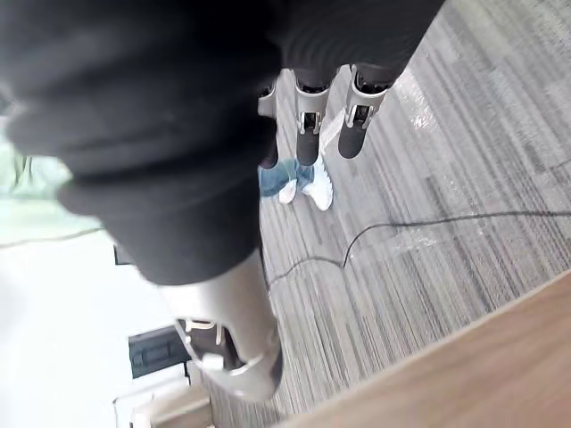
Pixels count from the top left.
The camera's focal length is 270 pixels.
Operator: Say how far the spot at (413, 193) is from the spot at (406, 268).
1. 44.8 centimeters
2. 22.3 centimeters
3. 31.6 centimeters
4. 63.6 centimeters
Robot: 2.
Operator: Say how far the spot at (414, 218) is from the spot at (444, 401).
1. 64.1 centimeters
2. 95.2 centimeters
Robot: 1.
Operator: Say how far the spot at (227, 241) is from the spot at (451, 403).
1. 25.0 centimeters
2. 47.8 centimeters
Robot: 1.
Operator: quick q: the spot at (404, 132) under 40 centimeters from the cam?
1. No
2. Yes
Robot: 1.
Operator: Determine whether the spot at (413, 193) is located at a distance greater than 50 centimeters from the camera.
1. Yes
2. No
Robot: 1.
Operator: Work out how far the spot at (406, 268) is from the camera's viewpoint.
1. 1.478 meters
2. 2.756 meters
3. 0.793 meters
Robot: 3.
